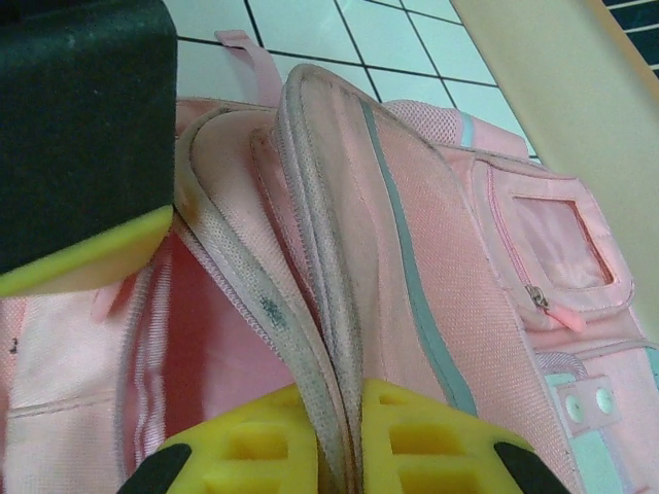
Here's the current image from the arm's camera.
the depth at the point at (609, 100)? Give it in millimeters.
Looks like 416 millimetres.
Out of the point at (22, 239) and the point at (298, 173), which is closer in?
The point at (22, 239), I think.
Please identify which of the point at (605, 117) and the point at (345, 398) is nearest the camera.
The point at (345, 398) is the nearer one.
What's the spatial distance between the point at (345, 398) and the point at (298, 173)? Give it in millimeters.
They're about 60 millimetres apart.
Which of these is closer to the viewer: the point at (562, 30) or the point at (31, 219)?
The closer one is the point at (31, 219).
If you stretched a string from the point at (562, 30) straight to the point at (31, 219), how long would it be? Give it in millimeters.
543 millimetres or so.
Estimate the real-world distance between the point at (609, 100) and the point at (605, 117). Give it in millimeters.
roughly 17 millimetres
